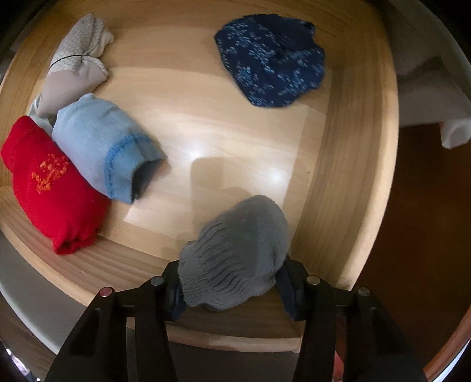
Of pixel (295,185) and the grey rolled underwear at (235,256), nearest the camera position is the grey rolled underwear at (235,256).
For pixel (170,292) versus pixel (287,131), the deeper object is pixel (287,131).
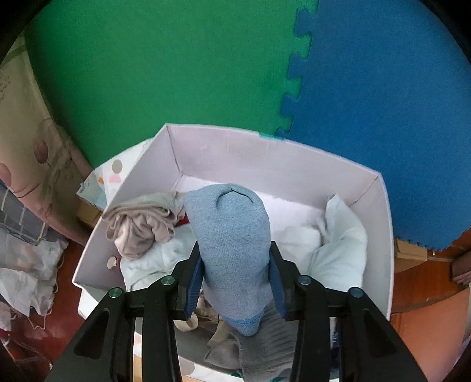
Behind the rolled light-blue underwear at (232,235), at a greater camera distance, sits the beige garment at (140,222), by 4.8 centimeters.
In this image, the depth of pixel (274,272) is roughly 8.6 centimeters.
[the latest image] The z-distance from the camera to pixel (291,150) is 20.6 centimeters.
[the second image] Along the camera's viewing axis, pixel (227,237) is 8.8 centimeters out.
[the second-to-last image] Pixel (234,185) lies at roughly 12.3 centimeters from the camera.
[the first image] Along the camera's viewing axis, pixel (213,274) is 8.0 centimeters out.
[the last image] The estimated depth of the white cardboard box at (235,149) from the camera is 23.2 centimeters.
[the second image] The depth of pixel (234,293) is 9.3 centimeters.
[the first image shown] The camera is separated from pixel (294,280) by 8.0 centimeters.
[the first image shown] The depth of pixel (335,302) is 6.1 centimeters.
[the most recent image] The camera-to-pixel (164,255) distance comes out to 14.1 centimeters.
